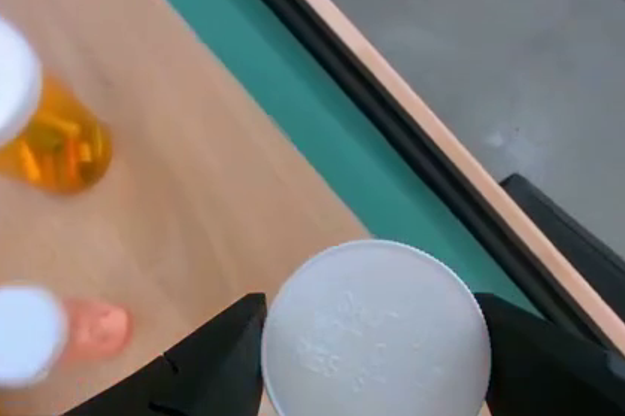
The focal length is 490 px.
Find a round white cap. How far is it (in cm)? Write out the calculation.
Position in the image: (15, 321)
Edge pixels: (13, 285), (13, 386)
Size in the image = 386 − 285 = 101 px
True size ≈ 2.8 cm
Depth = focal length × true size / size in the image = 490 × 2.8 / 101 = 13.6 cm
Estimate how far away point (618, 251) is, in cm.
118.6
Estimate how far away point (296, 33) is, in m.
0.371
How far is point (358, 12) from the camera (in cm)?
127.1
